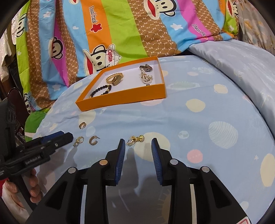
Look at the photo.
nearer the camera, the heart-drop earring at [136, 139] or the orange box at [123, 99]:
heart-drop earring
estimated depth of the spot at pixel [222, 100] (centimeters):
15.3
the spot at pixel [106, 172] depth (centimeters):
7.0
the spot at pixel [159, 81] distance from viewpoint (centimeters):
24.5
